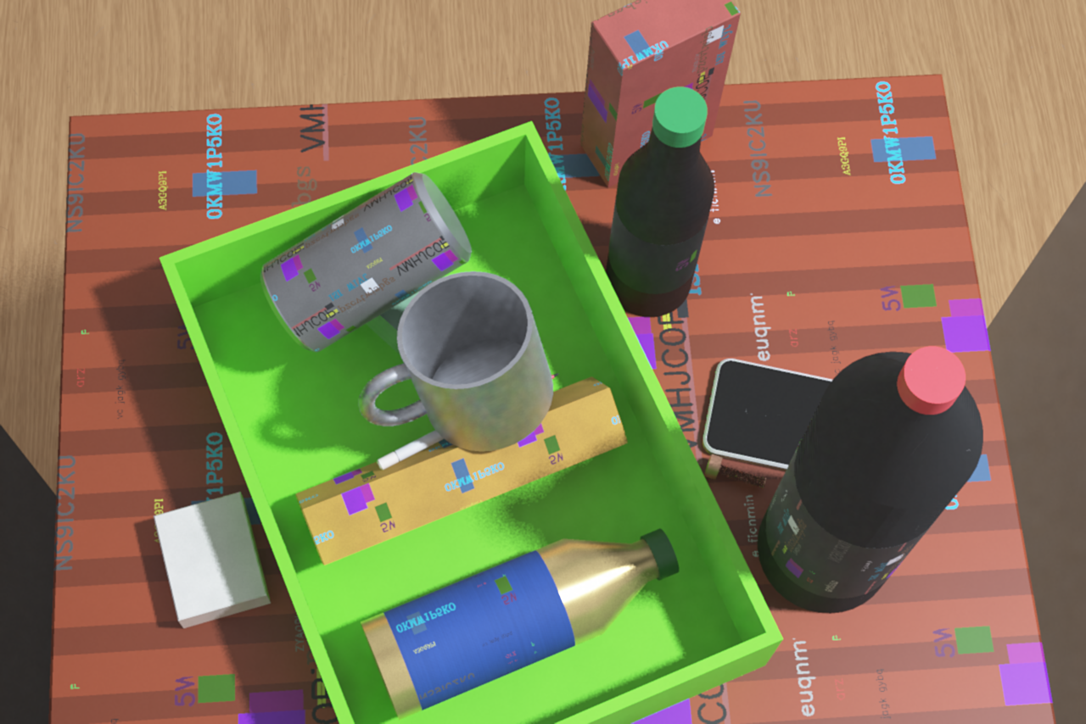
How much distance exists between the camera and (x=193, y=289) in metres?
1.17

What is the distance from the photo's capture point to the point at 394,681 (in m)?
1.04

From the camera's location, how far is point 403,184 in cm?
109.6

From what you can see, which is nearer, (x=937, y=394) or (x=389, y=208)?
(x=937, y=394)

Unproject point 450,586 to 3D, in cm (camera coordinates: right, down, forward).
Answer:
(-5.7, 13.8, 108.0)

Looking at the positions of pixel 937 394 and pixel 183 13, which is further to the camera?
pixel 183 13

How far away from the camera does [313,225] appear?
3.806 ft

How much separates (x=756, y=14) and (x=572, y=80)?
0.881 feet

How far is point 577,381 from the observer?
1181mm

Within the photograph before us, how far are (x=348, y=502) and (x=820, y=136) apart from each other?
437 mm

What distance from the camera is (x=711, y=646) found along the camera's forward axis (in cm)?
111.7

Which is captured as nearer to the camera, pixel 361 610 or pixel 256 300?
pixel 361 610

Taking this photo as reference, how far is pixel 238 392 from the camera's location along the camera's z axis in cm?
117.2

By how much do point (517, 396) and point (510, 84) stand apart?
130.6 cm

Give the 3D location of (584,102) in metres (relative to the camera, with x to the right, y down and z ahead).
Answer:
(0.029, -0.177, 1.193)

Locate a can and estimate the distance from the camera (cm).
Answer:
[365, 263], 108.7 cm

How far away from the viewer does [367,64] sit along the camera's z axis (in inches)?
91.08

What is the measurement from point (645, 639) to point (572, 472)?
0.394 feet
